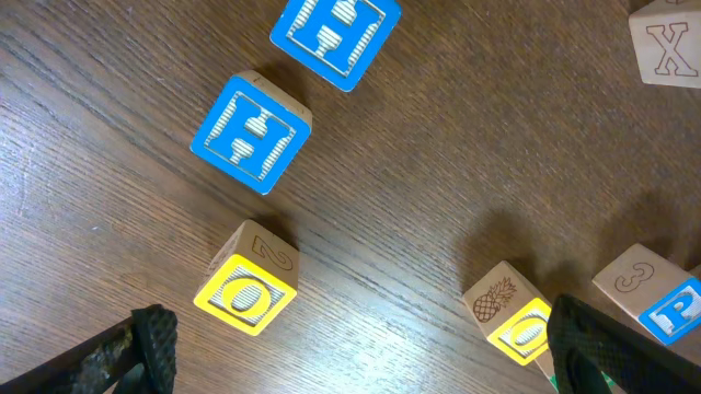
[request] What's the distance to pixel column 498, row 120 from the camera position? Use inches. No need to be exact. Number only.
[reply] 6
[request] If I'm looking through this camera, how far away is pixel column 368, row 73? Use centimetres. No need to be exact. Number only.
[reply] 14
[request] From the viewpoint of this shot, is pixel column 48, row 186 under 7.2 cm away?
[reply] nope
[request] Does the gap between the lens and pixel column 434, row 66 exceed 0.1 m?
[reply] yep
